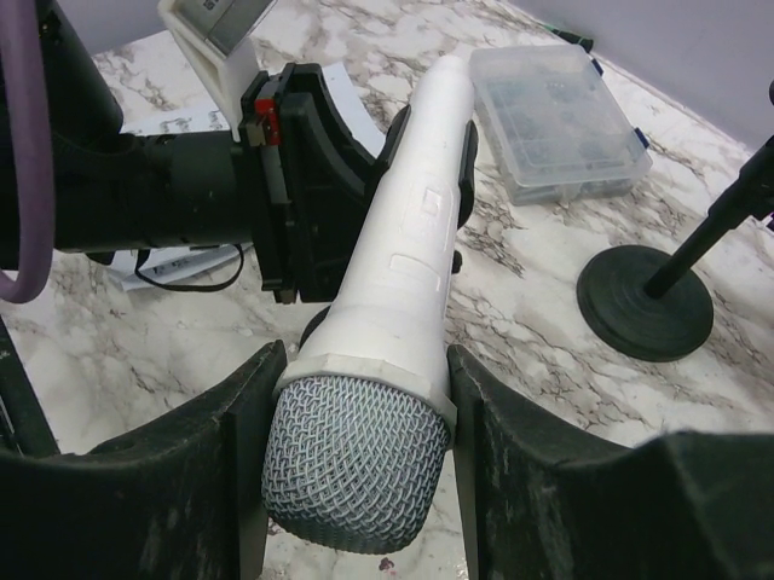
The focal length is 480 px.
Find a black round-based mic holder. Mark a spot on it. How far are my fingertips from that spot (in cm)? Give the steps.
Where the fingertips would meet: pixel (372, 355), depth ≈ 14.9 cm
Black round-based mic holder: pixel (648, 329), depth ≈ 38.2 cm
Ahead = object depth - fingertip depth = 38.2 - 14.9 = 23.3 cm
Right of the fingertips ≈ 21.5 cm
Down from the fingertips ≈ 1.0 cm
Distance = √(ahead² + right² + down²) = √(23.3² + 21.5² + 1.0²) = 31.7 cm
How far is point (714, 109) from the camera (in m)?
0.546
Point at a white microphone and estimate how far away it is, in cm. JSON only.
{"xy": [364, 422], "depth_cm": 10.0}
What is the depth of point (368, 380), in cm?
10.7
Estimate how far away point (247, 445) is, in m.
0.104
